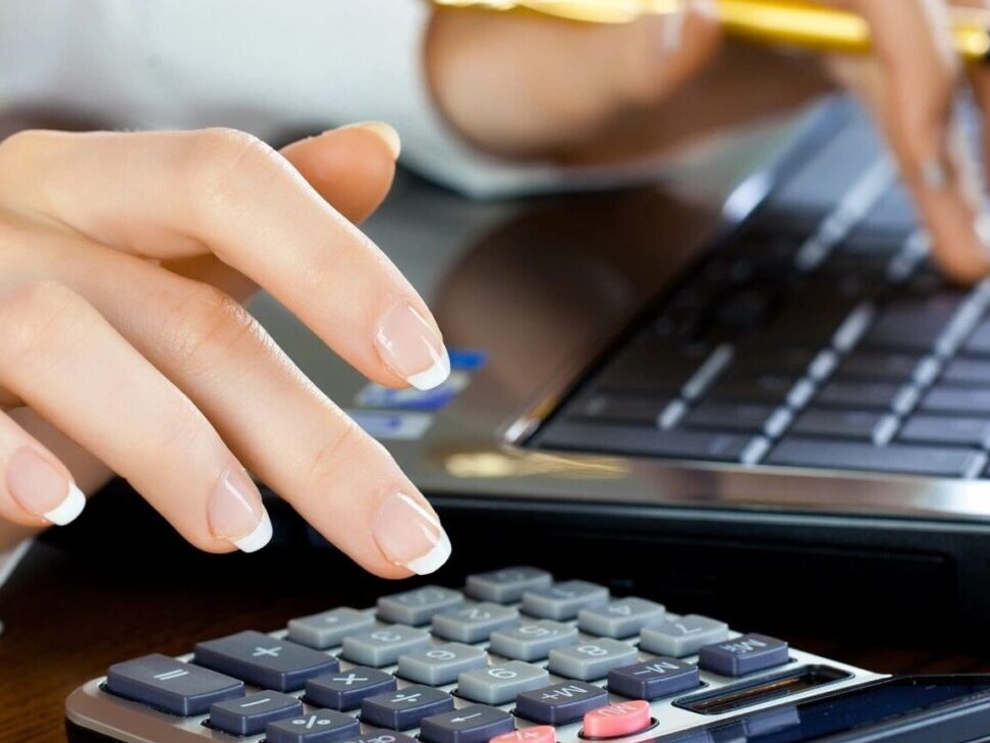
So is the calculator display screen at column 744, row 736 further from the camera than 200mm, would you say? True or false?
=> true
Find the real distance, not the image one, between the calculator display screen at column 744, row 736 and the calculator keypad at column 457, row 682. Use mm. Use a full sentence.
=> In the real scene, the calculator display screen at column 744, row 736 and the calculator keypad at column 457, row 682 are separated by 54mm, point to point.
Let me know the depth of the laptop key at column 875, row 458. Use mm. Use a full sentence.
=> Judging by eye, the laptop key at column 875, row 458 is 517mm from the camera.
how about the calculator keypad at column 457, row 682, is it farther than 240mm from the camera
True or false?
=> true
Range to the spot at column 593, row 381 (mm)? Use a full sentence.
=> The estimated depth of the spot at column 593, row 381 from the camera is 578mm.
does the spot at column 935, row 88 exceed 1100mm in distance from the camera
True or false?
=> false
